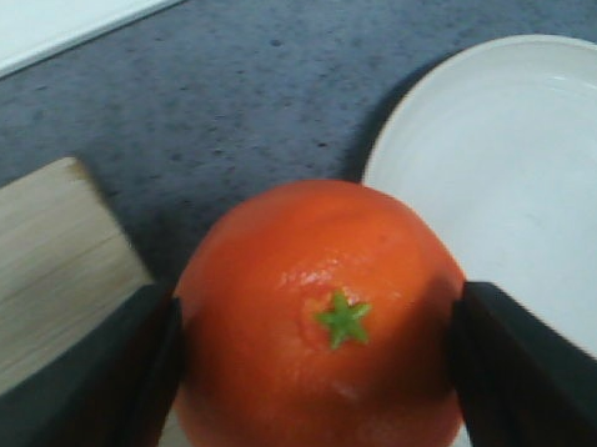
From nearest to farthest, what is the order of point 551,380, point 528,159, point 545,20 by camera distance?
point 551,380, point 528,159, point 545,20

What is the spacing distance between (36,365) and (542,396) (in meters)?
0.17

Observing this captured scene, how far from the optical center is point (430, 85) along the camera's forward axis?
25.0 cm

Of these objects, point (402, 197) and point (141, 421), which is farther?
point (402, 197)

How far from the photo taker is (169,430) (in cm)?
20.7

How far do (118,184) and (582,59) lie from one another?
8.36 inches

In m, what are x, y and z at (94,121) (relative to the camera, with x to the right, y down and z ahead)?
(-0.079, -0.040, 0.239)

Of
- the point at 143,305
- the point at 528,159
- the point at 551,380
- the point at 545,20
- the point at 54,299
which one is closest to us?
the point at 551,380

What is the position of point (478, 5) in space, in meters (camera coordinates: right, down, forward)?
(0.091, -0.109, 0.300)

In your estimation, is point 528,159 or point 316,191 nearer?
point 316,191

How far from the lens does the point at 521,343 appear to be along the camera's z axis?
0.294 feet

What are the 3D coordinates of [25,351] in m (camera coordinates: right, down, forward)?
(-0.087, 0.040, 0.202)

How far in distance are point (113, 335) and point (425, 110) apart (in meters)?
0.19

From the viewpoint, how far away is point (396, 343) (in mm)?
111

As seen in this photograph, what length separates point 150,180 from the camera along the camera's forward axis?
0.785ft

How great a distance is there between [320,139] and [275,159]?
0.074 feet

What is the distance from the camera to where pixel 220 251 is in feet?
0.40

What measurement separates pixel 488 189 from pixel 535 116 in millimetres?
47

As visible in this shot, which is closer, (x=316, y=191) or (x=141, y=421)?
(x=141, y=421)

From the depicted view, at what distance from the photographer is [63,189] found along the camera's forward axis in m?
0.21

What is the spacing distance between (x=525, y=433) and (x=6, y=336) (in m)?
0.17

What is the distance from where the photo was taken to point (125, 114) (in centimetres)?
24.3

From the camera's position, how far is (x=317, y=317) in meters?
0.11
